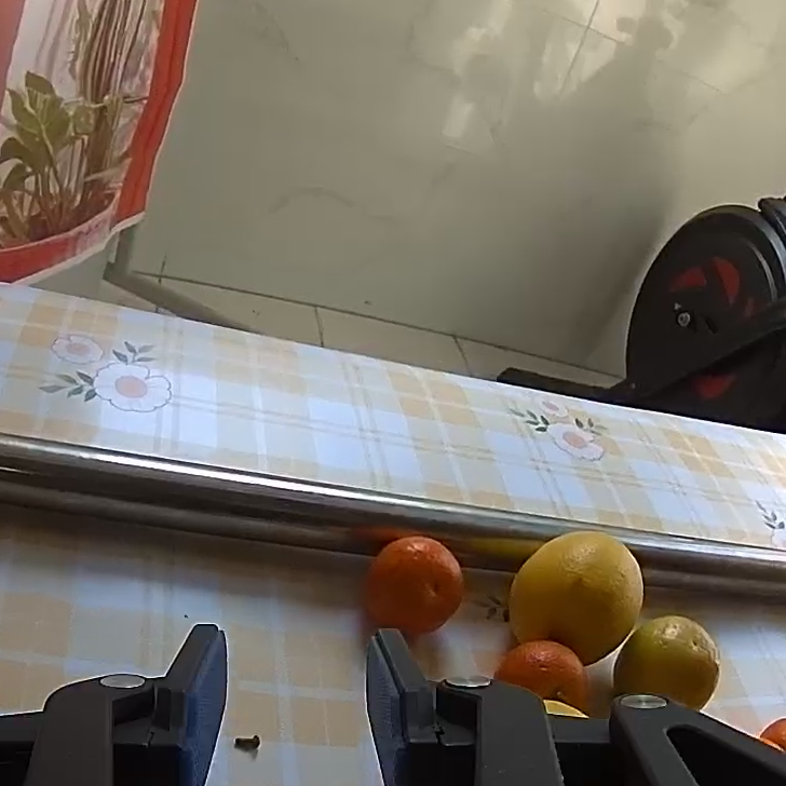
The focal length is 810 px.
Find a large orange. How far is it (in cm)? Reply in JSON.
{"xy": [411, 580], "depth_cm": 30.4}
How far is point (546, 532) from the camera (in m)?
0.350
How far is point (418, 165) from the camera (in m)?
1.364
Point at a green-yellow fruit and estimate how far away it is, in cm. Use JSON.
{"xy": [669, 658], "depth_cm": 29.6}
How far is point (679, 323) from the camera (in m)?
1.296
